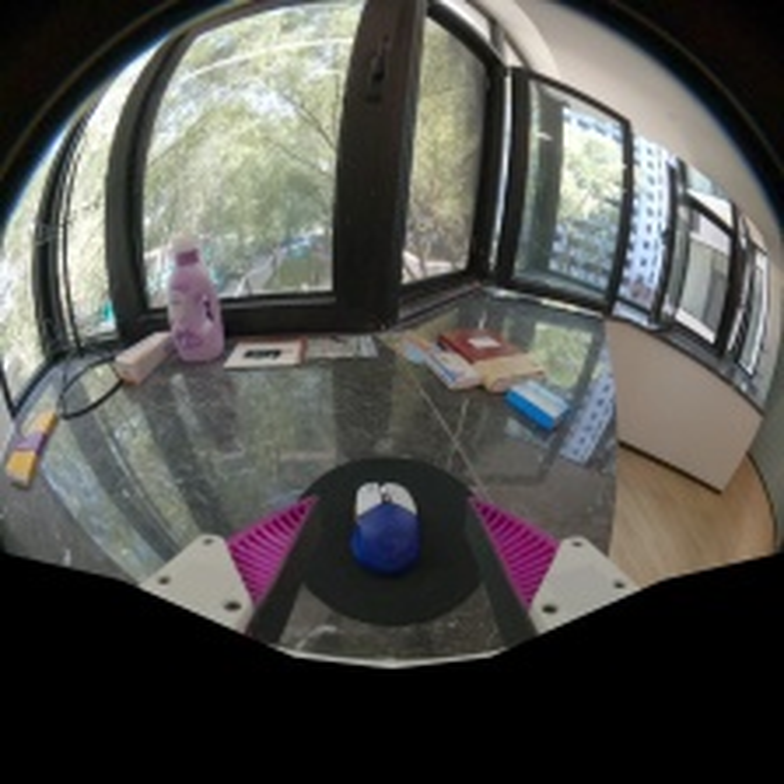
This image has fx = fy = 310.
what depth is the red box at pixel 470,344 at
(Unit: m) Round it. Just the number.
0.64

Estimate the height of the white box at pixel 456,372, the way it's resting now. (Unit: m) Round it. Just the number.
0.02

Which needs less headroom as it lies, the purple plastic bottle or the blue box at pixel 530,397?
blue box

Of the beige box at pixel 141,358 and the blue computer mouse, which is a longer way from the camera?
beige box

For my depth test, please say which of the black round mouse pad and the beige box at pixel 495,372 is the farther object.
beige box

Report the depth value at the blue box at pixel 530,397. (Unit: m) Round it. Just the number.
0.49

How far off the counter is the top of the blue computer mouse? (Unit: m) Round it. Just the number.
0.04

